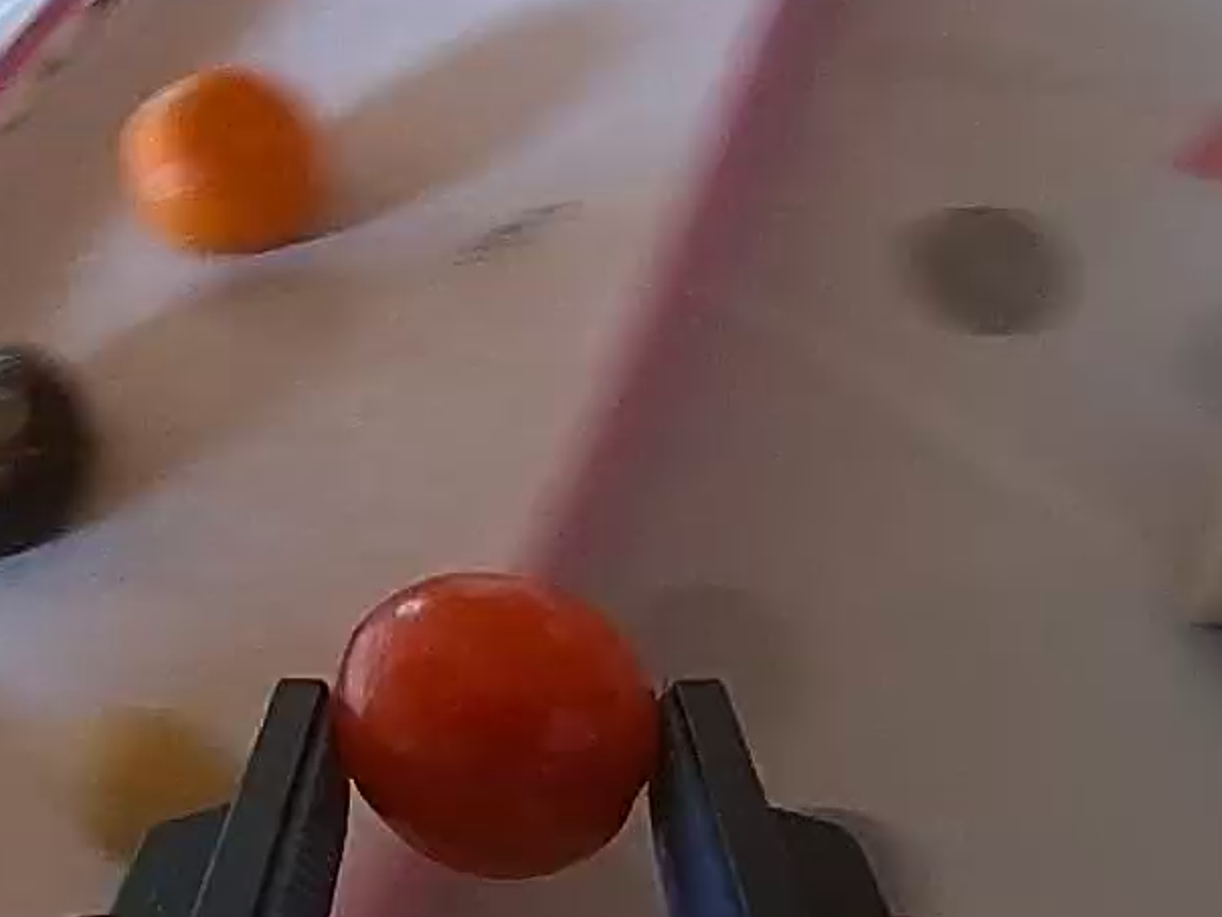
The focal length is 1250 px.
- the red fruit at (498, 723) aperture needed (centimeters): 3.0
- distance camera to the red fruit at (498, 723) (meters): 0.105
